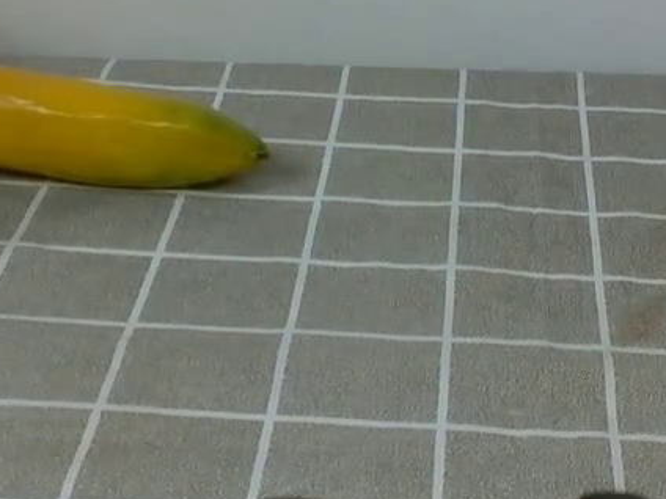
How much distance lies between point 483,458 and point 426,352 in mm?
48

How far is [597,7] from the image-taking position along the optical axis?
549 millimetres

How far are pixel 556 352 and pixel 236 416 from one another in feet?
0.313

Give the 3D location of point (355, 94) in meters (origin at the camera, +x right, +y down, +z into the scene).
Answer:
(0.009, -0.060, 0.552)

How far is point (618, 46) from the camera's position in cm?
55.9

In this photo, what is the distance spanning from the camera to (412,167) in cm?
50.3

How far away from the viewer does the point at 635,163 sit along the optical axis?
0.504 metres

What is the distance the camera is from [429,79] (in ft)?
1.846

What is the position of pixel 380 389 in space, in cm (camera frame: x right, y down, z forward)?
(1.3, 3.9, 39.9)

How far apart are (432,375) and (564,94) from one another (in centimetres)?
18.7

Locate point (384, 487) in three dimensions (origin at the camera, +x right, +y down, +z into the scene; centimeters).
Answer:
(1.3, 6.1, 36.5)

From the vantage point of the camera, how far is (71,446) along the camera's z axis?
0.378 m

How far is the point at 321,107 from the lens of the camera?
0.541m

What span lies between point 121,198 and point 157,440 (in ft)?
0.412

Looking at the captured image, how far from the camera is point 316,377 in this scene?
1.324ft

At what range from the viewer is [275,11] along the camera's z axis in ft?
1.851
